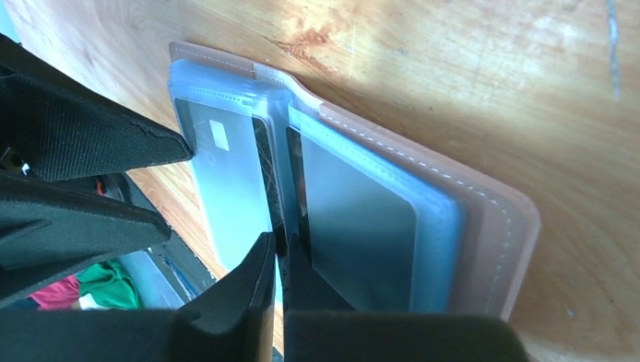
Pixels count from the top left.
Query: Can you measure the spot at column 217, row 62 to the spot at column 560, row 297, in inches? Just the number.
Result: 5.3
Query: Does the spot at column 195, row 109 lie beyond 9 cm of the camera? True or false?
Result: True
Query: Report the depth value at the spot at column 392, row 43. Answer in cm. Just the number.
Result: 9.3
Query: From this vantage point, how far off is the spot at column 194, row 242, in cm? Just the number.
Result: 29.4
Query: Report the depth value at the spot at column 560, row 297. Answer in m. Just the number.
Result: 0.088
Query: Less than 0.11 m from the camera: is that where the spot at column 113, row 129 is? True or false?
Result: False
